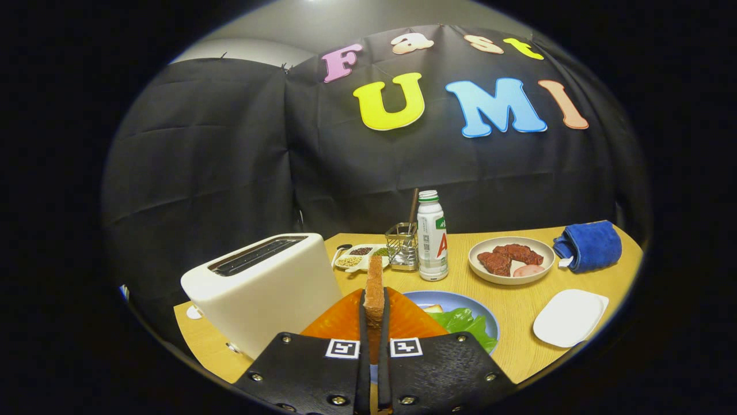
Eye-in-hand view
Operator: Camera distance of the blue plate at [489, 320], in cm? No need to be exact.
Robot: 17 centimeters.
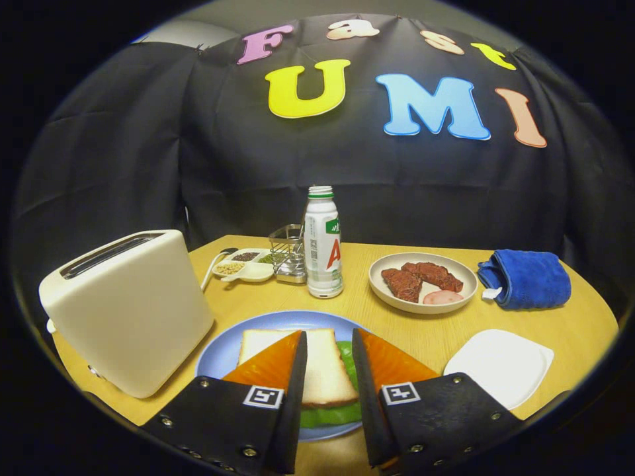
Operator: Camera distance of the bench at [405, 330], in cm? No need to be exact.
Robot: 26 centimeters.
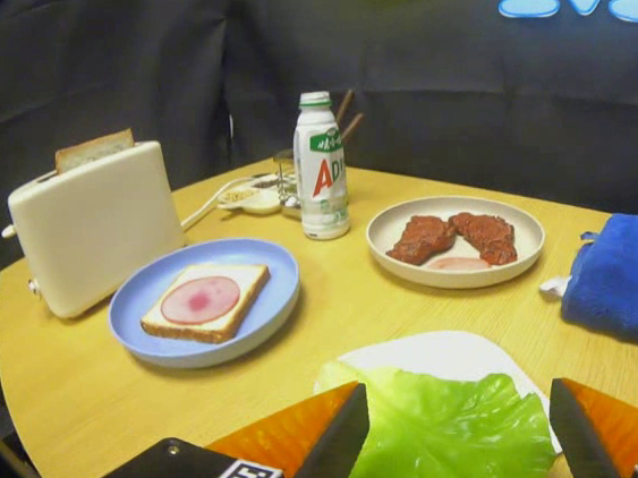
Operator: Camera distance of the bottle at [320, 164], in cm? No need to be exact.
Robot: 44 centimeters.
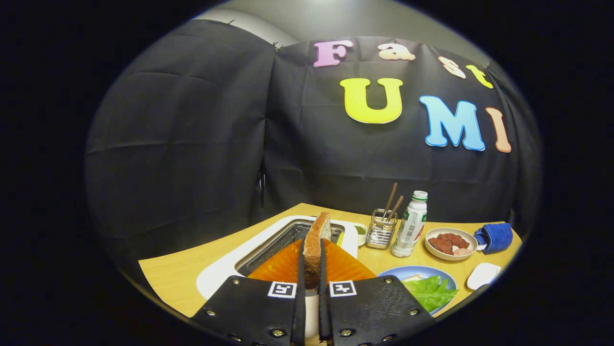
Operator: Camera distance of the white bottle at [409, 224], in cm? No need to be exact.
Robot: 31 centimeters.
